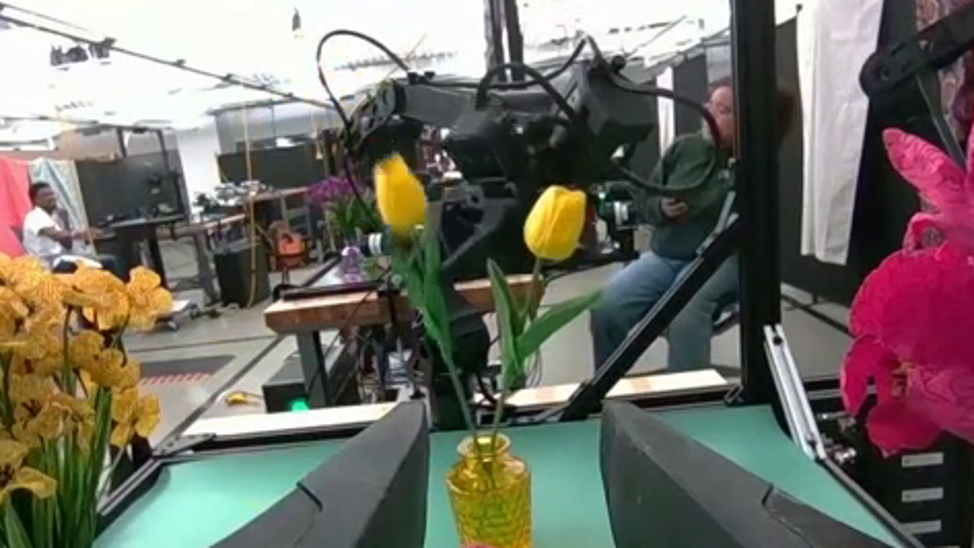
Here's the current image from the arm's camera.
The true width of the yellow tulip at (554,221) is 37 mm.
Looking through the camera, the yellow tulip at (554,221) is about 454 mm away.
